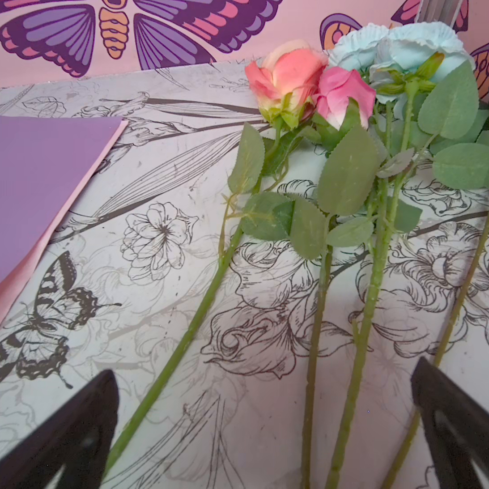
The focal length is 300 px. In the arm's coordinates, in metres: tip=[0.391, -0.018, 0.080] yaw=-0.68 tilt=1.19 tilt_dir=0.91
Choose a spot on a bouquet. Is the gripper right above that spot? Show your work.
Bouquet: at (385, 104)
Where the gripper would land: (271, 426)
Gap right in the picture: about 0.107 m
Gap up in the picture: about 0.219 m
Picture right, in the arm's axes = (cos(yaw), sin(yaw)) = (cos(-0.68), sin(-0.68)) = (0.778, -0.629)
Picture up, in the arm's axes = (-sin(yaw), cos(yaw)) = (0.629, 0.778)
Move = gap right * picture right + gap up * picture up = 0.107 * (0.778, -0.629) + 0.219 * (0.629, 0.778) = (0.221, 0.103) m
Goal = tip + move = (0.391, -0.018) + (0.221, 0.103) = (0.612, 0.085) m
Length of the move = sqrt(0.221^2 + 0.103^2) = 0.244 m
Lined up (within 0.02 m)? 0.244 >= 0.02, so no
